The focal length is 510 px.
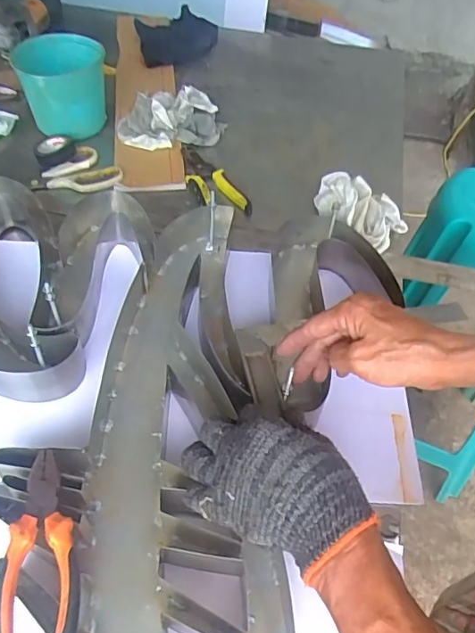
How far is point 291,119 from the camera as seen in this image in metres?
0.905

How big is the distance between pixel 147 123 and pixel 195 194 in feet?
0.621

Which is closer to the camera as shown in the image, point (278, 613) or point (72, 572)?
point (72, 572)

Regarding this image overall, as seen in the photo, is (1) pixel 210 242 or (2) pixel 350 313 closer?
(2) pixel 350 313

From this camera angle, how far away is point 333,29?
2046mm

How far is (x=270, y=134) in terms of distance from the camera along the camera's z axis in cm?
87.6

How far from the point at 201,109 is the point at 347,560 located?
742mm

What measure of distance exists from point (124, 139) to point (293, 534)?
680 mm

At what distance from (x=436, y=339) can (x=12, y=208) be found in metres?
0.528

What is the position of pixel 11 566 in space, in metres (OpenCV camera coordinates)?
(-0.155, 0.172, 0.346)

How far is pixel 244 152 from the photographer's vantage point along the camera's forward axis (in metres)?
0.824

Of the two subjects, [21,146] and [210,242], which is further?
[21,146]

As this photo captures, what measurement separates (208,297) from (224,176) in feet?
0.761

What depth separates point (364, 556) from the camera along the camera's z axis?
0.307 meters

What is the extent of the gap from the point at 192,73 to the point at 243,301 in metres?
0.575

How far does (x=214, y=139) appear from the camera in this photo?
827 millimetres

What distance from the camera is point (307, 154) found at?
84.9cm

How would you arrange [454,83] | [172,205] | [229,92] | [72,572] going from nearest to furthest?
1. [72,572]
2. [172,205]
3. [229,92]
4. [454,83]

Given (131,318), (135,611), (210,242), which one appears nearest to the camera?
(135,611)

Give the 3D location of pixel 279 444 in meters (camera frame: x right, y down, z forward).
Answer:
(0.028, 0.088, 0.348)

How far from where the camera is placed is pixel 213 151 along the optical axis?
811 millimetres

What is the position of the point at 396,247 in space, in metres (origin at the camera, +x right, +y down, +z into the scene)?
(0.213, -0.092, 0.693)

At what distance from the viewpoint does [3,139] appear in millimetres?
819
